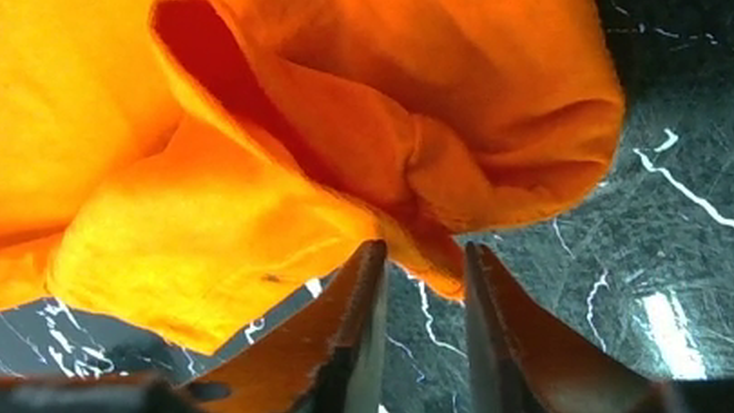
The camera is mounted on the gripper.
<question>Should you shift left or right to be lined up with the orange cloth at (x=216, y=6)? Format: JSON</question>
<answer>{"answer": "left"}</answer>
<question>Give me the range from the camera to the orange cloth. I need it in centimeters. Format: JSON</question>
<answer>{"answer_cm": 14.5}</answer>
